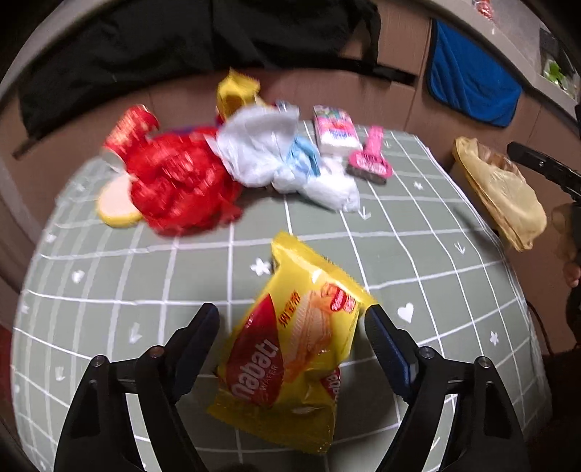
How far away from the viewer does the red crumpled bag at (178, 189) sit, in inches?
Somewhere near 6.0in.
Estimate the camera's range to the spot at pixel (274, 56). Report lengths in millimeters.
225mm.
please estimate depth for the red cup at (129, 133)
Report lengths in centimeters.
The red cup at (129, 133) sits about 21.4cm away.
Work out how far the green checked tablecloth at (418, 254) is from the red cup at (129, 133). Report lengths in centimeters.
Just about 37.1cm.
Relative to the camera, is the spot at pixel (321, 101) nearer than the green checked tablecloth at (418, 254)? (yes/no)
no
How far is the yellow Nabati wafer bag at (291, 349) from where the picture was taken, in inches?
I'd estimate 4.3in.
